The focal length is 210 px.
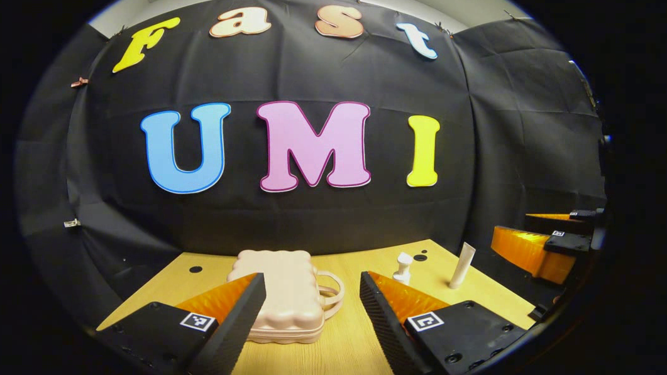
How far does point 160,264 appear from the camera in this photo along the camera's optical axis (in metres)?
0.592

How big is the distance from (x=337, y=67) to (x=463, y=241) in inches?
44.07

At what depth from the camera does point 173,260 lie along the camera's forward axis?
0.593 metres

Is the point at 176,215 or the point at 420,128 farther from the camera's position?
the point at 420,128

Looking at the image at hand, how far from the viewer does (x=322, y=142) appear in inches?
24.29

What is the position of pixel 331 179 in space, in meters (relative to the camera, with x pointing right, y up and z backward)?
(-0.006, 0.027, -0.651)

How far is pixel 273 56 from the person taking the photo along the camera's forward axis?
0.530 meters

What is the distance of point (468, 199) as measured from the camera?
871mm

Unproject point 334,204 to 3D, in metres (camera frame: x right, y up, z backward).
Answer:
(0.002, -0.065, -0.690)

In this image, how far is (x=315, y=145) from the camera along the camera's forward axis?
613 millimetres

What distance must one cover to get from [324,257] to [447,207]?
61.3 centimetres

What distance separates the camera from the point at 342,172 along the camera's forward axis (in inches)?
25.76

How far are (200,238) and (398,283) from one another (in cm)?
77.0

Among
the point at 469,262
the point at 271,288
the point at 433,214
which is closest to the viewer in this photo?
the point at 271,288

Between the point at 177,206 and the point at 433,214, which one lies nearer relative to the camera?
the point at 177,206

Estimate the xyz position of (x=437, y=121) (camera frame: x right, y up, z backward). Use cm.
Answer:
(44.7, 31.3, -74.6)

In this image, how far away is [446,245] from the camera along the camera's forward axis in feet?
2.992

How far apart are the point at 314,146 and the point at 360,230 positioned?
39.8 centimetres

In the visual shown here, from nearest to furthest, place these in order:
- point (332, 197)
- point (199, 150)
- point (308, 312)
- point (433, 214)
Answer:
point (308, 312) < point (199, 150) < point (332, 197) < point (433, 214)

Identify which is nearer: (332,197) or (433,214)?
(332,197)

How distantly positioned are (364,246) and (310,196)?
0.354m

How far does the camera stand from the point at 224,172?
22.22 inches

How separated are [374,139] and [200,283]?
0.816 metres
